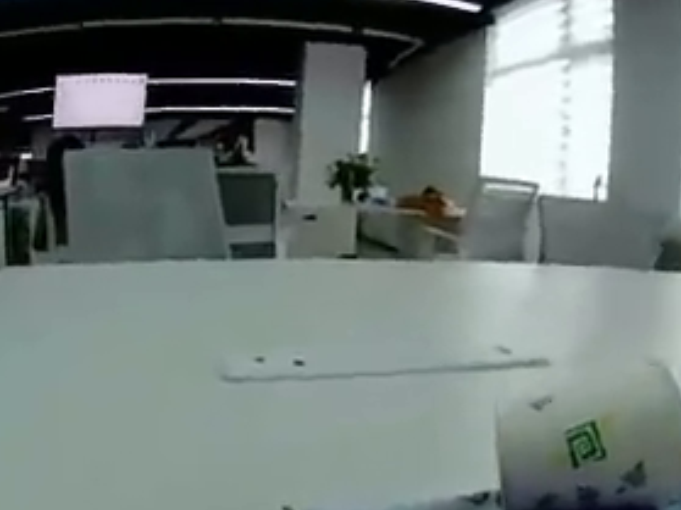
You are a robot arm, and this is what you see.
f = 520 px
### Range to the point at column 604, row 440?
7.1 inches

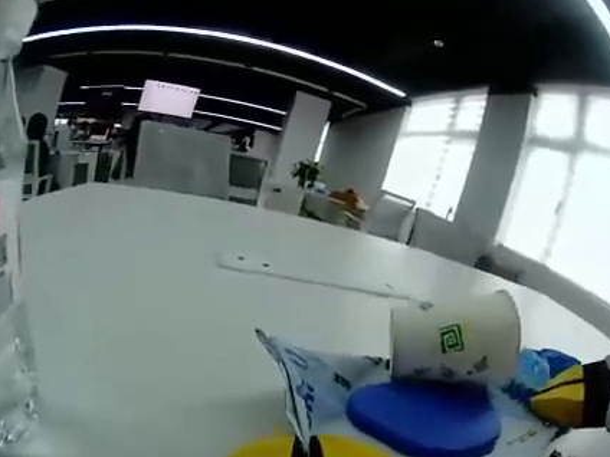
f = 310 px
### Range to the point at column 127, row 292?
9.2 inches

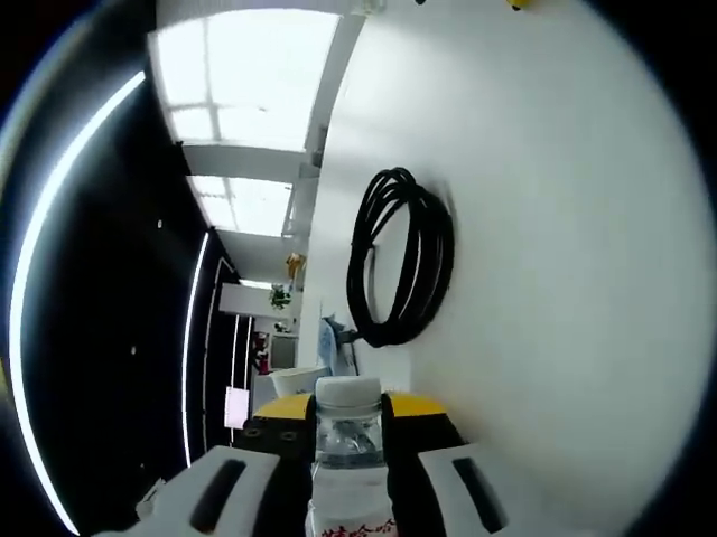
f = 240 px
### Range to the point at column 205, row 262?
177.0 inches

